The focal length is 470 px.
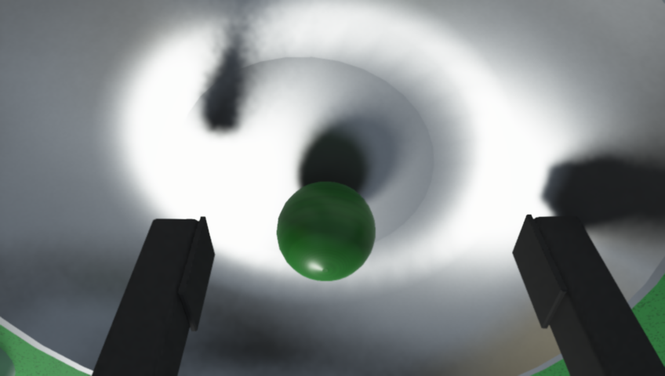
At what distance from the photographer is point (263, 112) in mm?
130

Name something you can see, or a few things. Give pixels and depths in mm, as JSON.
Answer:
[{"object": "ball", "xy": [325, 231], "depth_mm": 126}, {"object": "bowl", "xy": [346, 111], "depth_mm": 130}]

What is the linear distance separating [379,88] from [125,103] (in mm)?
67

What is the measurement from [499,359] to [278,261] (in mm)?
83

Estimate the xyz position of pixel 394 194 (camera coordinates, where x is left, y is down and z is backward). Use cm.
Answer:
(-2.0, 0.2, -15.0)

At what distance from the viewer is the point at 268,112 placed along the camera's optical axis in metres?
0.130

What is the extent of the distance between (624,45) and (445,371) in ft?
0.407

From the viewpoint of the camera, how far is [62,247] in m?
0.143

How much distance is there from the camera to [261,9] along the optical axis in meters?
0.110

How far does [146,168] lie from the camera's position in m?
0.143

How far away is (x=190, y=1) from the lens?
105 millimetres

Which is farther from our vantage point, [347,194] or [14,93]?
[347,194]

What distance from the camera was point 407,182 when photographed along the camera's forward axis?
0.147 meters

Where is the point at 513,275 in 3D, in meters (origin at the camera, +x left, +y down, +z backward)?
(-0.059, 0.028, -0.154)

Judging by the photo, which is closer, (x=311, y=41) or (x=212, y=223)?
(x=311, y=41)

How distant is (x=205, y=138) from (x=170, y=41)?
0.030 metres

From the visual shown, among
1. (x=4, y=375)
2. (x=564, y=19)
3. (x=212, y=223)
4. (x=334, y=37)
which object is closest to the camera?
(x=564, y=19)

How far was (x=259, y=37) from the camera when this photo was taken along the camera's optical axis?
0.116 m
